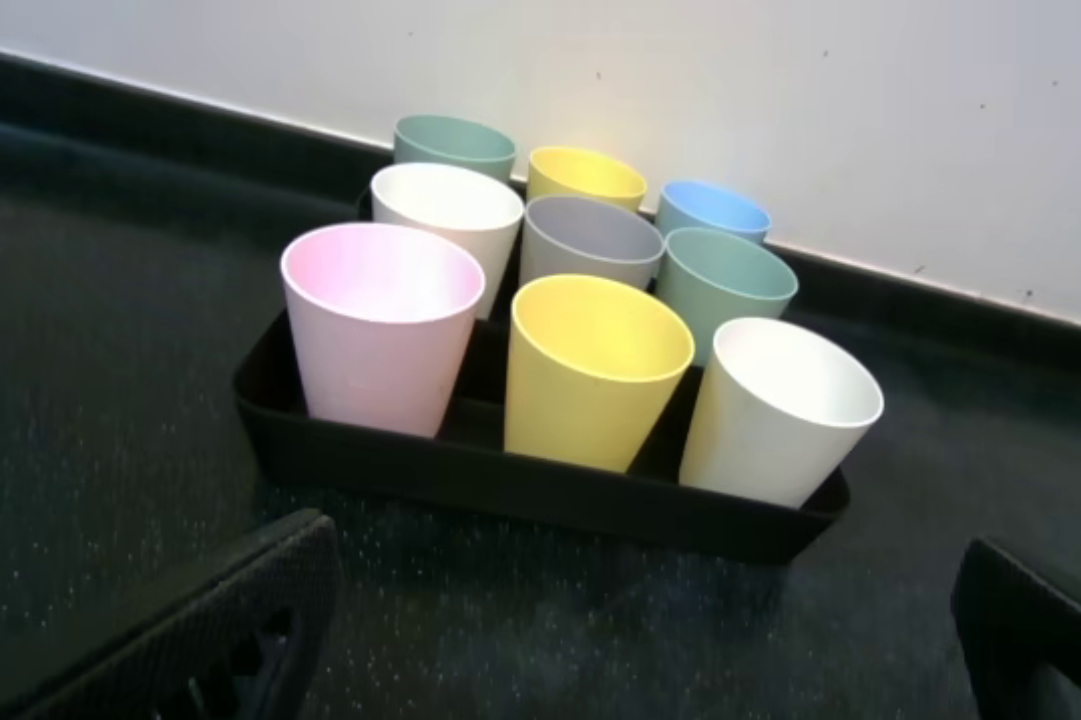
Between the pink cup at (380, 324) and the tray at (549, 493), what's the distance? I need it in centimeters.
Approximately 11 cm
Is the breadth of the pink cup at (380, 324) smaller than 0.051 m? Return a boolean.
False
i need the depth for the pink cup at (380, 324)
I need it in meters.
Approximately 0.24 m
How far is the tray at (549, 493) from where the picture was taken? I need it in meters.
Approximately 0.30 m
